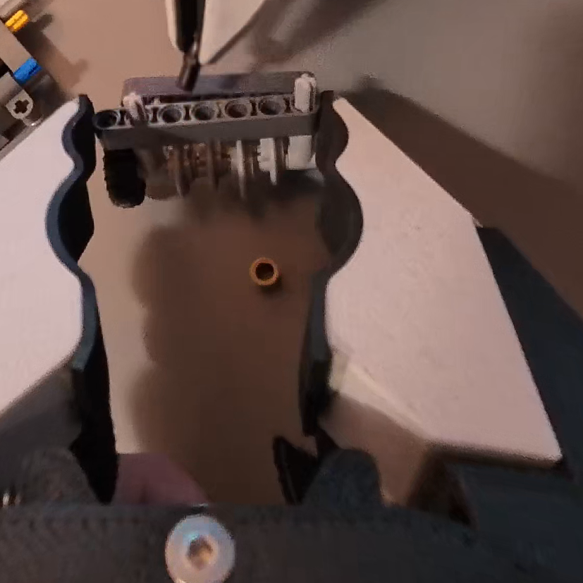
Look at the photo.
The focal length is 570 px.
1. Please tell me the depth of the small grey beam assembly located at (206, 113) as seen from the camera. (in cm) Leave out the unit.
13.2
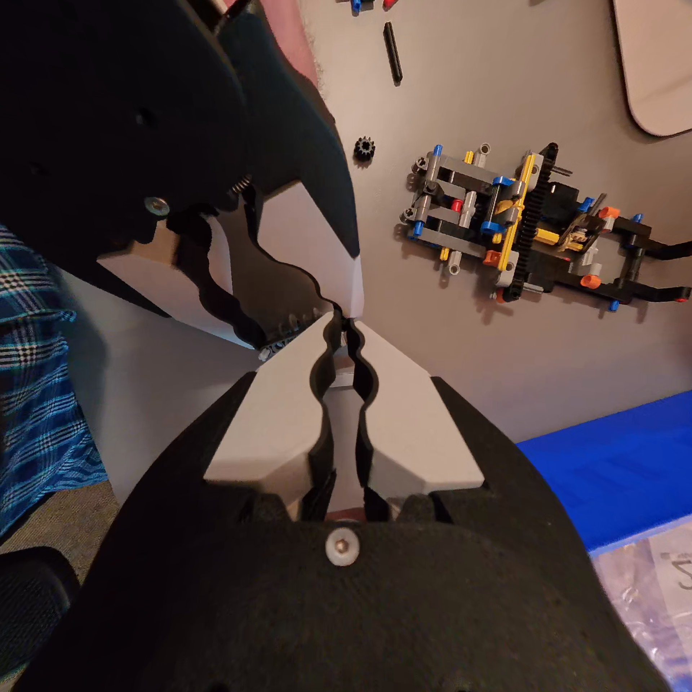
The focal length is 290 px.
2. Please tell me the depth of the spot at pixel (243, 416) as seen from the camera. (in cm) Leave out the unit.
7.9
